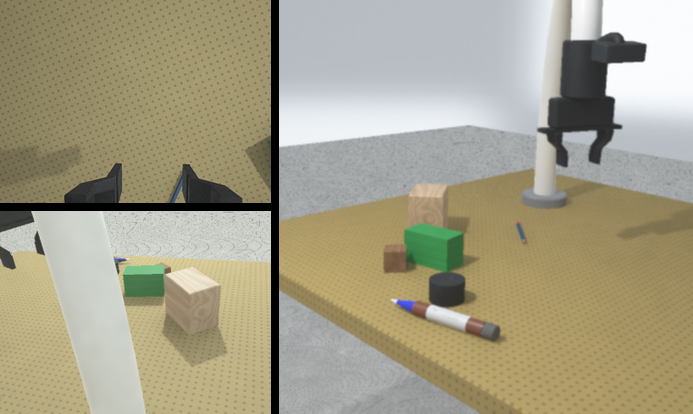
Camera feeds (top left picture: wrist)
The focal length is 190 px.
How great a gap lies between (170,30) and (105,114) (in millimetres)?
158

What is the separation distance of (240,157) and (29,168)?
338 mm

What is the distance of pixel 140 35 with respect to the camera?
276mm

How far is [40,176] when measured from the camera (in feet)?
1.040

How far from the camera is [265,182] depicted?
0.913ft

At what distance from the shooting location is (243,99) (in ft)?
0.883

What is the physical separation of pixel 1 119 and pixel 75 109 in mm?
123

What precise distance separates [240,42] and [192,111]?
120 millimetres

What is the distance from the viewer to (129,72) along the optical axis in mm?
283

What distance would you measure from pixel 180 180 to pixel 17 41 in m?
0.329

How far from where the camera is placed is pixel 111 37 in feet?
0.921

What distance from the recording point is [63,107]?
30.0 cm

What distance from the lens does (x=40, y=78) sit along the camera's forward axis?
29.9 centimetres

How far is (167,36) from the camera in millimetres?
271

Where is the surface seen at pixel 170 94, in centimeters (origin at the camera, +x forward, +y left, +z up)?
(28.0, -5.3, 1.0)

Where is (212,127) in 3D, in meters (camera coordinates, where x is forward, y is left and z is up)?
(0.278, -0.118, -0.040)

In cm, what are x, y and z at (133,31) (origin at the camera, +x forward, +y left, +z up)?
(27.6, 0.2, 10.4)
